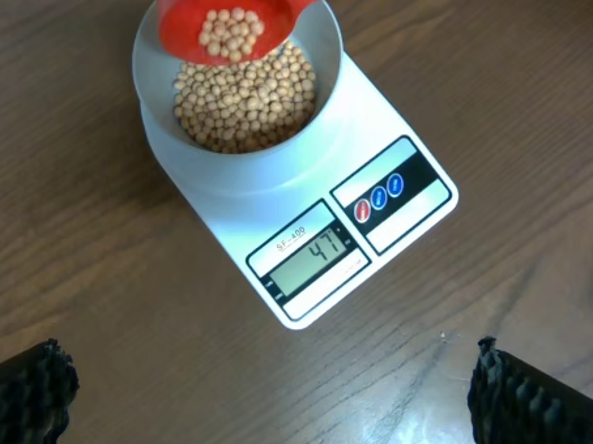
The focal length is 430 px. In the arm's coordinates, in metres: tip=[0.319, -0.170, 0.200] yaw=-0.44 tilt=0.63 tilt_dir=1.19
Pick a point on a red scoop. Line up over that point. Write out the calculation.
Red scoop: pixel (176, 34)
Where the gripper would land: (284, 324)
Gap right in the image ≈ -0.050 m
Gap up in the image ≈ 0.142 m
Image right, in the arm's axes = (cos(yaw), sin(yaw)) = (cos(-0.44), sin(-0.44)) = (0.905, -0.426)
Image up, in the arm's axes = (-sin(yaw), cos(yaw)) = (0.426, 0.905)
Move = gap right · image right + gap up · image up = -0.050 · (0.905, -0.426) + 0.142 · (0.426, 0.905) = (0.015, 0.150) m
New position = tip + move = (0.319, -0.170) + (0.015, 0.150) = (0.334, -0.020) m
Length of the move = √(0.015² + 0.150²) = 0.151 m
Lined up already (within 0.02 m)? 0.151 ≥ 0.02, so no
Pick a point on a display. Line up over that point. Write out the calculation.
Display: pixel (321, 251)
Where the gripper would land: (284, 324)
Gap right in the image ≈ 0.025 m
Gap up in the image ≈ 0.050 m
Image right, in the arm's axes = (cos(yaw), sin(yaw)) = (cos(-0.44), sin(-0.44)) = (0.905, -0.426)
Image up, in the arm's axes = (-sin(yaw), cos(yaw)) = (0.426, 0.905)
Move = gap right · image right + gap up · image up = 0.025 · (0.905, -0.426) + 0.050 · (0.426, 0.905) = (0.044, 0.035) m
New position = tip + move = (0.319, -0.170) + (0.044, 0.035) = (0.363, -0.135) m
Length of the move = √(0.044² + 0.035²) = 0.056 m
Lined up already (within 0.02 m)? 0.056 ≥ 0.02, so no
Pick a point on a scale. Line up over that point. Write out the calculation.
Scale: pixel (314, 205)
Where the gripper would land: (284, 324)
Gap right in the image ≈ 0.020 m
Gap up in the image ≈ 0.079 m
Image right, in the arm's axes = (cos(yaw), sin(yaw)) = (cos(-0.44), sin(-0.44)) = (0.905, -0.426)
Image up, in the arm's axes = (-sin(yaw), cos(yaw)) = (0.426, 0.905)
Move = gap right · image right + gap up · image up = 0.020 · (0.905, -0.426) + 0.079 · (0.426, 0.905) = (0.052, 0.063) m
New position = tip + move = (0.319, -0.170) + (0.052, 0.063) = (0.371, -0.107) m
Length of the move = √(0.052² + 0.063²) = 0.082 m
Lined up already (within 0.02 m)? 0.082 ≥ 0.02, so no
